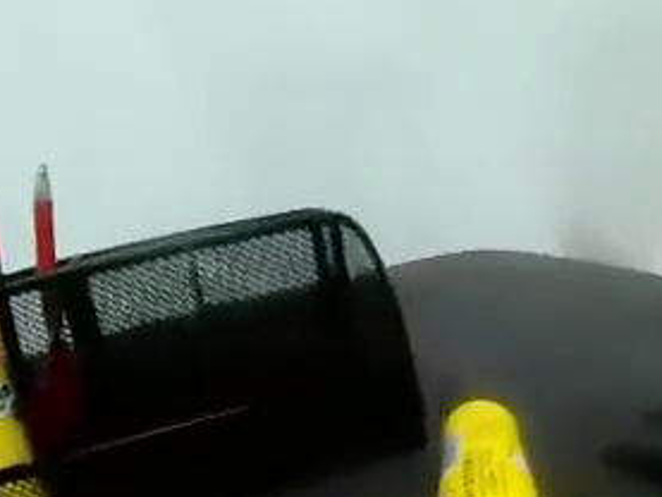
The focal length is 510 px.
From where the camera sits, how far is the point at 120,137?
0.520m

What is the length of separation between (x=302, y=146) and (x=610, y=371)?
431mm

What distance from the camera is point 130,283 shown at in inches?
9.03

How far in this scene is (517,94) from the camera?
637 mm

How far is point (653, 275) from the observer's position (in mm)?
396

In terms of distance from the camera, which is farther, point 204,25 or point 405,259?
point 405,259

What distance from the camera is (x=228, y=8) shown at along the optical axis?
533 mm

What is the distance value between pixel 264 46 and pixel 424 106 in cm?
21.2

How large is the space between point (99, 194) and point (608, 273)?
1.766 feet

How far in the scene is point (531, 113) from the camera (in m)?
0.647

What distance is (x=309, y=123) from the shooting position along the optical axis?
578 millimetres

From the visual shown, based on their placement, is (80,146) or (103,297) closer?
(103,297)

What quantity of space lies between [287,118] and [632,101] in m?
0.543

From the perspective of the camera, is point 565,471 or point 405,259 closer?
point 565,471

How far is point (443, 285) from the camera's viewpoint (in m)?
0.488

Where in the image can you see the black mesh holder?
(204,354)

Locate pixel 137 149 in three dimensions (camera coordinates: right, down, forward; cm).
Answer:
(-22.0, -11.0, 52.7)

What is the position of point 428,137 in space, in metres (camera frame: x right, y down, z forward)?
(0.118, -0.140, 0.617)
